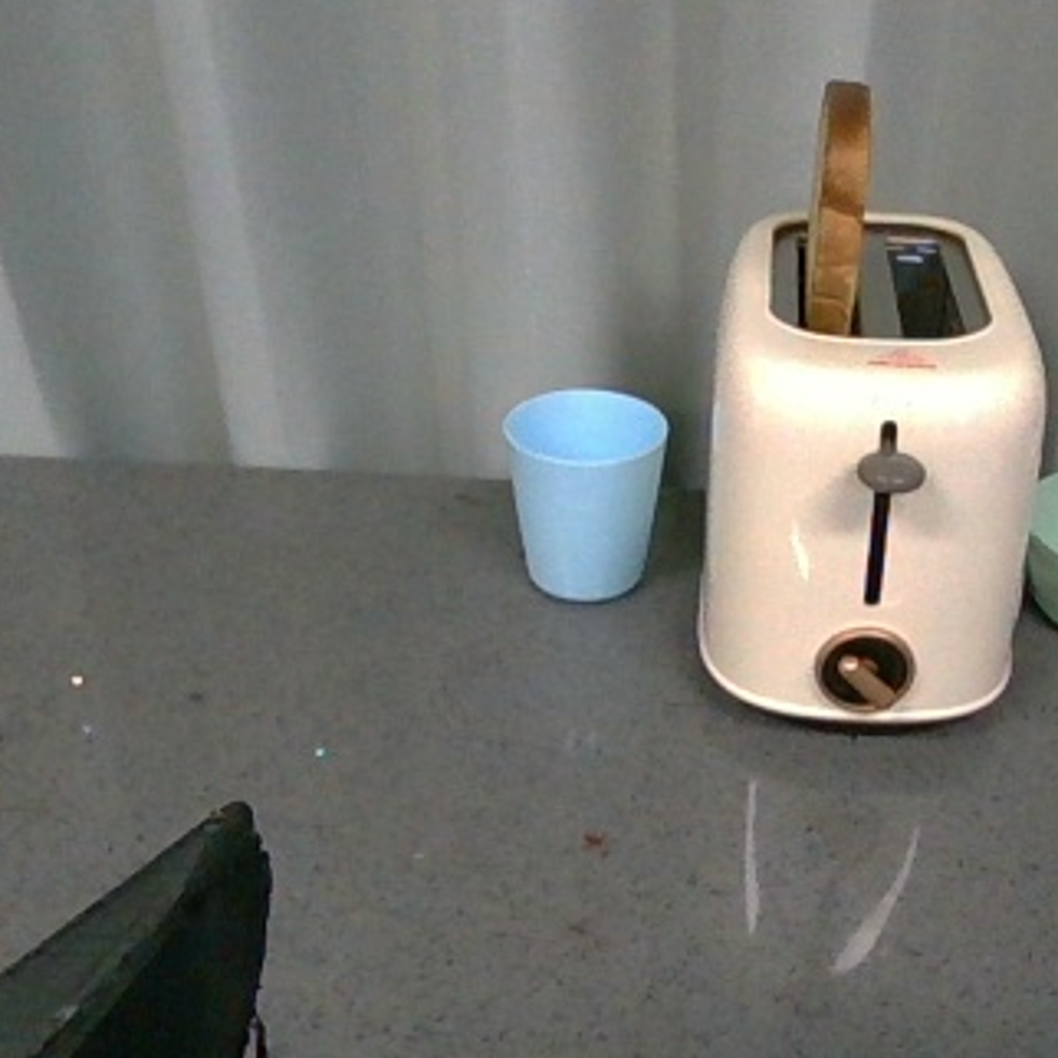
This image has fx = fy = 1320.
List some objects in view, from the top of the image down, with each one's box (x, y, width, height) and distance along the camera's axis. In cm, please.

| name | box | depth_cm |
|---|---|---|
| cream toaster | [697, 204, 348, 519] | 47.4 |
| blue cup | [503, 388, 164, 213] | 67.9 |

